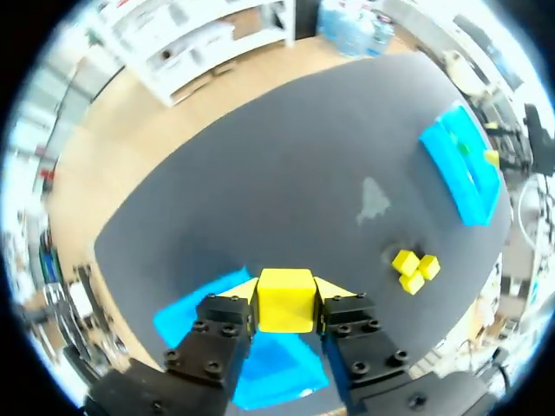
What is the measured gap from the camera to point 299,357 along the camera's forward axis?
0.601 feet

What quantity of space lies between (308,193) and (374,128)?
17.3 cm

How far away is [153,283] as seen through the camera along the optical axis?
24.7 cm

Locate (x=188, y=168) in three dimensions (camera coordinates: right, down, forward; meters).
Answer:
(-0.159, -0.071, 0.264)

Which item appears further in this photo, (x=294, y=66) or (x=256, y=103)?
(x=294, y=66)

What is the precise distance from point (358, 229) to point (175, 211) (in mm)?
290

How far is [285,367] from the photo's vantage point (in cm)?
22.9

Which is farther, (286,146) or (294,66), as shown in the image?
(294,66)

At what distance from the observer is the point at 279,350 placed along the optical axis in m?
0.242

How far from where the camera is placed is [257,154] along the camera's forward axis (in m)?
0.265

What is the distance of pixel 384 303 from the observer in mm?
251

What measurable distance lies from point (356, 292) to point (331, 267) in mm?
63

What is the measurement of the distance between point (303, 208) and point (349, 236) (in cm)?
8.2

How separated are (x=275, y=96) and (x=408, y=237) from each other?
1.096 feet

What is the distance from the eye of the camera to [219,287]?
186mm

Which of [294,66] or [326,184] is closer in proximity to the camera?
[326,184]

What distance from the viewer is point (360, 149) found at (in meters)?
0.268

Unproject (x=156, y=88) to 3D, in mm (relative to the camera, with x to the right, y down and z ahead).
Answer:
(-876, -834, 786)

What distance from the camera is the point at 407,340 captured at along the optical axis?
24.4 cm

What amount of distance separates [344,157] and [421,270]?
0.769 ft

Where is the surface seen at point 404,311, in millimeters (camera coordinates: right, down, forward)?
(221, 186, 249)
